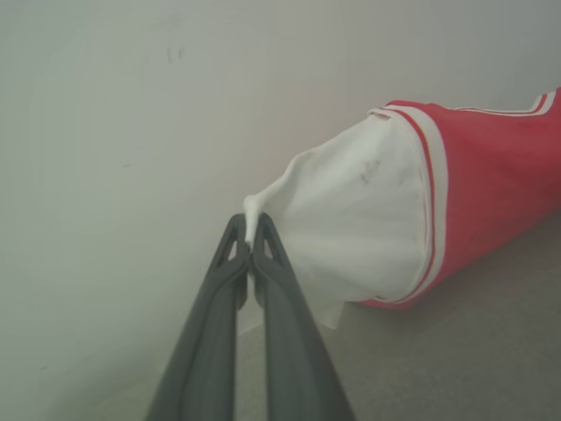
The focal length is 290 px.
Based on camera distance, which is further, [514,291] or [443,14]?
[443,14]

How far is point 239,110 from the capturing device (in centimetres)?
28.5

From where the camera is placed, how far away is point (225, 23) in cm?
25.5

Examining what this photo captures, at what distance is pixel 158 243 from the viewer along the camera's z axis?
0.315 meters

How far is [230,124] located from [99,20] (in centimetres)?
14.5

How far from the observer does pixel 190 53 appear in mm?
255

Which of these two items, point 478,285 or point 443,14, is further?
point 443,14

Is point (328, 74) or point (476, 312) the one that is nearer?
point (476, 312)

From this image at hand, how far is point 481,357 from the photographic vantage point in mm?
194

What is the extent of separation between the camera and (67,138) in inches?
9.74

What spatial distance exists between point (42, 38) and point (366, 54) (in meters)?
0.308

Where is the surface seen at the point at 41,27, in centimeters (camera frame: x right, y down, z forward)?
(-20.3, -15.6, 21.3)

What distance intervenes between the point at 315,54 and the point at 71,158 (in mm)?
263

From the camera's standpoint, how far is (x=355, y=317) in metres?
0.256

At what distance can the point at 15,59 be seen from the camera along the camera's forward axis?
0.703 feet

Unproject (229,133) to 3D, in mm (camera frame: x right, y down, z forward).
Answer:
(-53, -81, 290)

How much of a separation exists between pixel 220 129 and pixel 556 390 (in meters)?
0.314

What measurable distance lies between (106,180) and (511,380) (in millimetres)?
356

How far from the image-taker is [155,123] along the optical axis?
26.7 cm

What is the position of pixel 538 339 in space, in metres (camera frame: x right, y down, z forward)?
(0.170, 0.085, 0.191)

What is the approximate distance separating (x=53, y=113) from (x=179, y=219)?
15.5 cm
